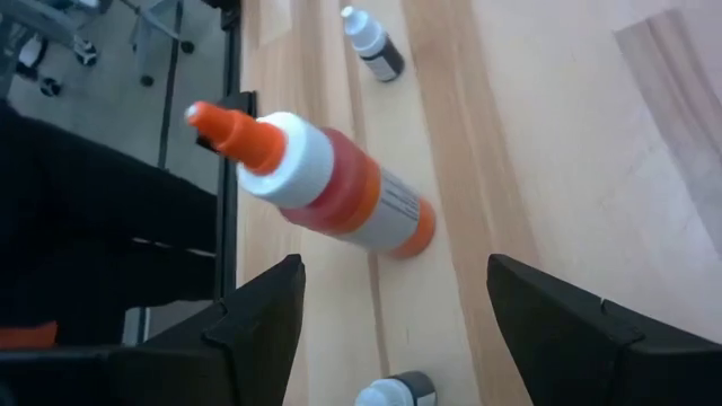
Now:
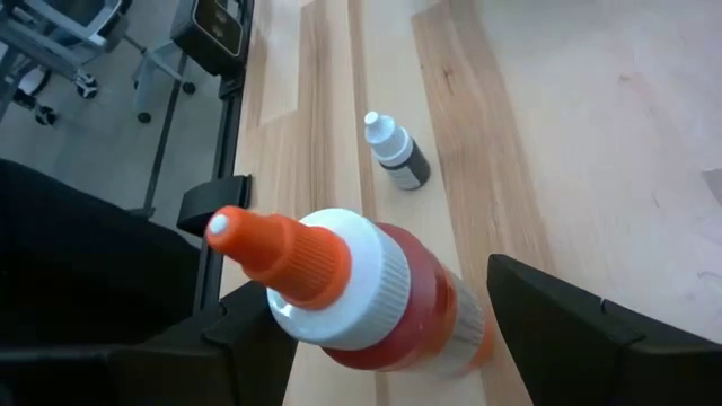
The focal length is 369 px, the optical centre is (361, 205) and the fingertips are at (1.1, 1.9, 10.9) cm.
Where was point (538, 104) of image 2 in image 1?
out of view
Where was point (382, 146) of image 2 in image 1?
[358, 36]
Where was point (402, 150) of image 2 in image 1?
[375, 40]
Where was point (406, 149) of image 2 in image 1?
[380, 40]
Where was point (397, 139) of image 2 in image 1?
[371, 30]
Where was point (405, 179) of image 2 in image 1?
[382, 70]
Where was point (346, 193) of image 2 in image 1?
[337, 94]
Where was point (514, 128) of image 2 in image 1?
[473, 18]
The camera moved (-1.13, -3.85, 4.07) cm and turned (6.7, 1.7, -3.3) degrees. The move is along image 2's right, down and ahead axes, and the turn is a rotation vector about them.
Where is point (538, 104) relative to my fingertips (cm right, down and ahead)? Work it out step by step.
Same point in image 1: out of view, so can't triangulate
Estimated depth ≈ 17.0 cm
Right of the camera = (x - centre x) * depth / focal length = (538 - 361) * 17.0 / 369 = 8.2 cm
Down from the camera = (y - centre y) * depth / focal length = (104 - 205) * 17.0 / 369 = -4.7 cm
Offset = (right, down, depth) - fingertips = (8.2, -4.7, 17.0) - (1.1, 1.9, 10.9) = (7.1, -6.6, 6.1) cm
Would the fingertips close on that exact spot? no
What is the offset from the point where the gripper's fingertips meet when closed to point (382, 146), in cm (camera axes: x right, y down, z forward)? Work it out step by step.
Same point in image 1: (358, 36)
Lens distortion: small
Corrected for the turn = (358, 36) rotated by (-6.7, -1.7, 3.3) degrees = (356, 85)
Shift in y = 85 - 146 = -61 px
Pixels from centre = 85 - 205 = -120 px
Depth = (focal length * move down - pixels from centre * move ahead) / shift = (369 * (-3.85) - (-120) * 4.07) / (-61) = (-1420.65 - (-488.4)) / (-61) = -932.25 / (-61) = 15.3 cm
Right of the camera = (x - centre x) * depth / focal length = (382 - 361) * 15.3 / 369 = 0.9 cm
Down from the camera = (y - centre y) * depth / focal length = (146 - 205) * 15.3 / 369 = -2.4 cm
Offset = (right, down, depth) - fingertips = (0.9, -2.4, 15.3) - (1.1, 1.9, 10.9) = (-0.2, -4.3, 4.4) cm
Would the fingertips close on that exact spot? no
